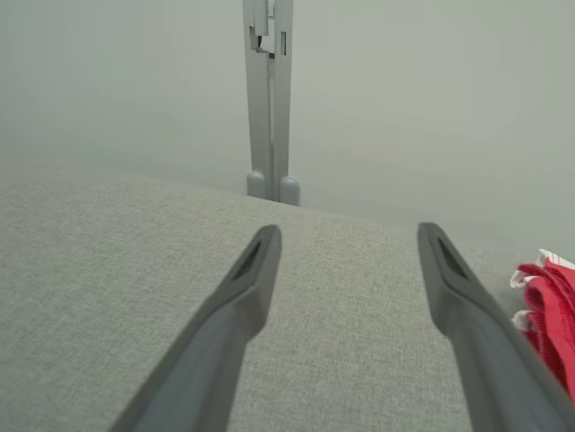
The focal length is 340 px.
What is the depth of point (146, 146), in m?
0.71
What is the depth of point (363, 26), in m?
0.52
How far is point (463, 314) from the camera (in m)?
0.08
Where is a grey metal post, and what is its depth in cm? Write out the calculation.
Position in the image: (270, 83)
Edge pixels: (246, 82), (290, 81)
Span in the image = √((290 − 246)² + (82 − 81)²) = 44 px
Real span ≈ 7.9 cm
Depth = focal length × real span ÷ span in the image = 340 × 7.9 ÷ 44 = 61.0 cm
